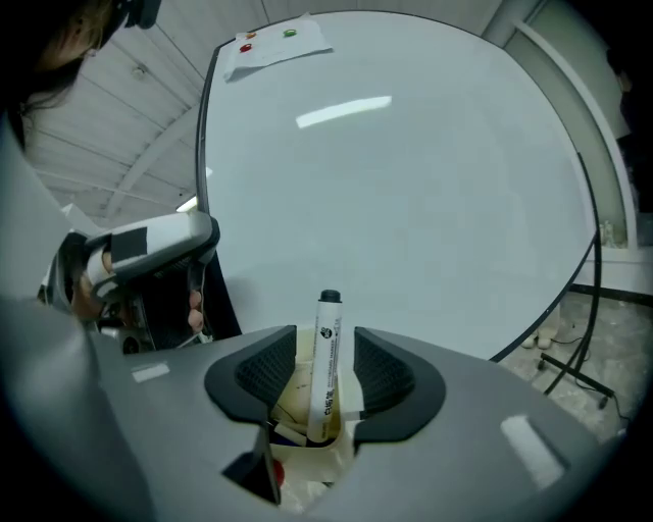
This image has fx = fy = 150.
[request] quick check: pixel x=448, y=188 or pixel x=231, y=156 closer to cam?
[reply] pixel x=448, y=188
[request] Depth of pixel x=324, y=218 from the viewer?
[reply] I'd say 138 millimeters.
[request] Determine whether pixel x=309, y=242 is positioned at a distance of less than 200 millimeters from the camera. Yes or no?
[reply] yes
